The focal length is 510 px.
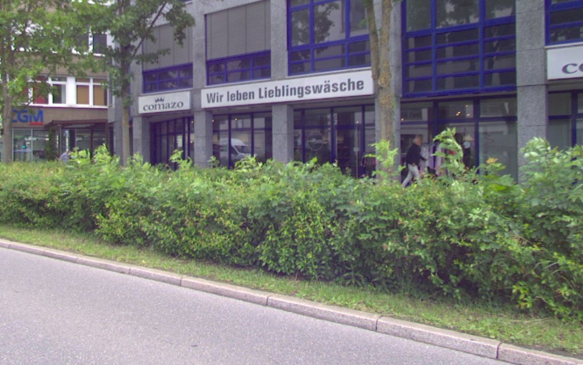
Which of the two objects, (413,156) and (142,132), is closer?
(413,156)

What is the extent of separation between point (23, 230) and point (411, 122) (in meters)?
13.1

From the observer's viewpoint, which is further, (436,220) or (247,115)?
(247,115)

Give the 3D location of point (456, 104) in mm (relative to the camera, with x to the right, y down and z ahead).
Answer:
(5326, -2526, 17614)

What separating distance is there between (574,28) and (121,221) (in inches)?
460

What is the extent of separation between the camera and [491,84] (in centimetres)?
1477

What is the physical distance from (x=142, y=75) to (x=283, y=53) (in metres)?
7.37

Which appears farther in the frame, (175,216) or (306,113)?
(306,113)

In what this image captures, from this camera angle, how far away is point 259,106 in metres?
18.0

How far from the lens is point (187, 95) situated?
1964 cm

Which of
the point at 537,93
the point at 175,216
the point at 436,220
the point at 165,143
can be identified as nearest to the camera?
the point at 436,220

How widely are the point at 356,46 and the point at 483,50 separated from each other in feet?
11.6

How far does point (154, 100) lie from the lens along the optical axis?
20.7 metres

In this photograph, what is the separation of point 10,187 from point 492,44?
12.6m

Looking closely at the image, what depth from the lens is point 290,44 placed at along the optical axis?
682 inches

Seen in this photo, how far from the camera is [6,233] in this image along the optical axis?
29.2 ft

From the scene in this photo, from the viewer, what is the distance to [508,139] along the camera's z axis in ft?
54.4

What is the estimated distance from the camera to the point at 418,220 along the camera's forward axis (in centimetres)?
506

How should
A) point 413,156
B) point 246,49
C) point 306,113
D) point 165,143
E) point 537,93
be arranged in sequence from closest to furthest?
point 537,93, point 413,156, point 246,49, point 306,113, point 165,143

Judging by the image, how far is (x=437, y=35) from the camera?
15307mm

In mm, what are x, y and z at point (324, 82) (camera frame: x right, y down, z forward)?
(1017, -3103, 16431)

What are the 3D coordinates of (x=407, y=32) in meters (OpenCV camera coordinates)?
(3.45, -4.38, 15.78)

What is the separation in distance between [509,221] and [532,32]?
34.0 feet
